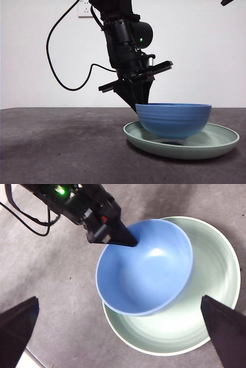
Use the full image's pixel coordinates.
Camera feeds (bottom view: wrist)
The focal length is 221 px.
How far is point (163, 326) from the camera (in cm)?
30.0
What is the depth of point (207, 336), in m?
0.257
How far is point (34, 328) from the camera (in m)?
0.435
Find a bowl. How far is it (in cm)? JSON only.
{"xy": [148, 267], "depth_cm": 33.8}
